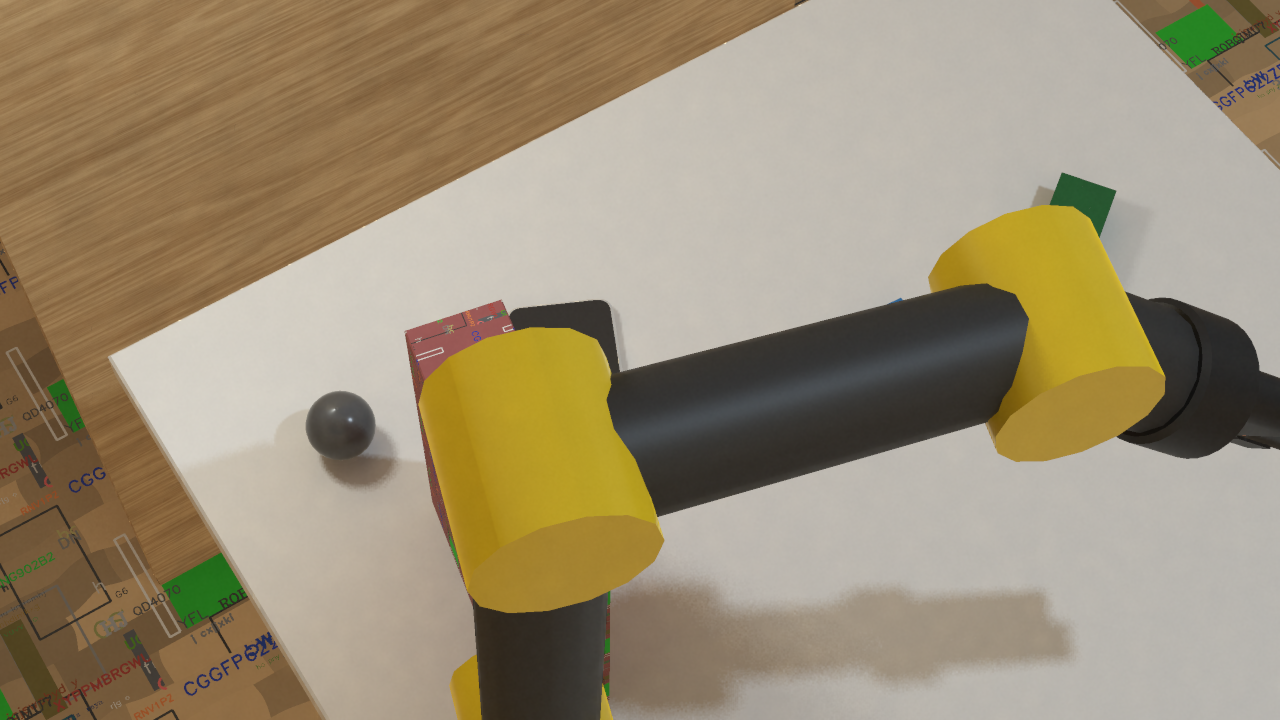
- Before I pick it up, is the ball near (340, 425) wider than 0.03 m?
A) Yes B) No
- A
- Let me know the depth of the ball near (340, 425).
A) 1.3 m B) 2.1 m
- A
